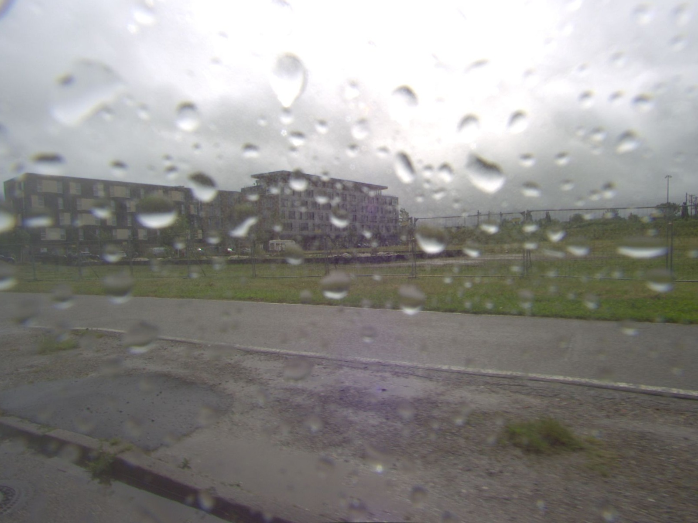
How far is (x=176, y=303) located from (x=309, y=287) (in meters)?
3.32

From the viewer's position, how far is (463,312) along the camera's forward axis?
764 cm

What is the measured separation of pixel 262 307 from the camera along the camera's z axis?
9179 mm

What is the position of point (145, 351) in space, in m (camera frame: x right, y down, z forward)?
(-2.89, 1.24, 6.21)

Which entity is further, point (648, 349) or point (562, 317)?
point (562, 317)

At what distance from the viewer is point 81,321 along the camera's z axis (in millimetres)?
8884

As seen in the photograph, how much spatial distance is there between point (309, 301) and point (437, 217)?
6.03 metres

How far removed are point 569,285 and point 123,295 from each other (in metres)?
11.8

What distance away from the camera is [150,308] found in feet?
33.3

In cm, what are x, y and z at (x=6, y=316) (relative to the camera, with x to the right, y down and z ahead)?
(-766, 118, 996)

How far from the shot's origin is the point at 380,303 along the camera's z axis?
8855 millimetres

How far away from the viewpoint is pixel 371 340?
6.06 metres

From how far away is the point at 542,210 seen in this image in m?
12.1

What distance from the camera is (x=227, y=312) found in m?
8.86

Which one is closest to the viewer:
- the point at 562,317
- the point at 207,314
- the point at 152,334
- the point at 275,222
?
the point at 562,317

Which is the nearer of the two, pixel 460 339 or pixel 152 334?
pixel 460 339

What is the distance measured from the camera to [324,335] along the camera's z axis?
6578 millimetres

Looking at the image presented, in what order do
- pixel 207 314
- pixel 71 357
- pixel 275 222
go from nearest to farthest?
pixel 71 357 → pixel 207 314 → pixel 275 222

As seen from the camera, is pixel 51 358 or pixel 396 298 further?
pixel 396 298

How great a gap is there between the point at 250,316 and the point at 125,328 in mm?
2186

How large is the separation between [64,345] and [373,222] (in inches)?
383

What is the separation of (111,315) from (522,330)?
818 cm

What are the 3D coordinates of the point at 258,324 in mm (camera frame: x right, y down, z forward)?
(-1567, 1069, 7546)
